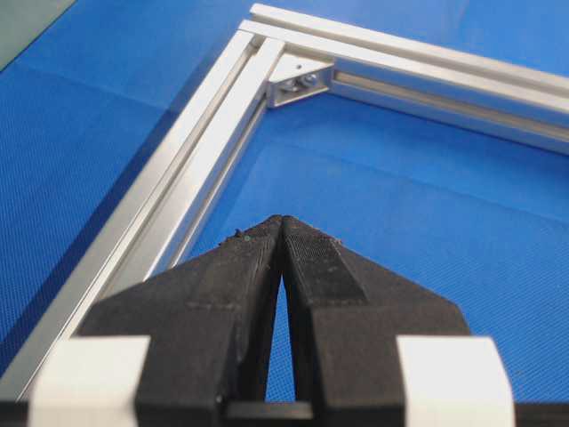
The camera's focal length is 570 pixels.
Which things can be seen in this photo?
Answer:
Metal rails, a corner bracket, blue fabric, black and white gripper fingers
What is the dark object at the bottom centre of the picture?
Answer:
It is a pair of black gripper fingers with their tips together.
What distance separates the corner bracket at pixel <297, 80> from the camera, in centimeters? Number only.
Answer:
31.2
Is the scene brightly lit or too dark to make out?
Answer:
The scene is brightly lit and easy to make out.
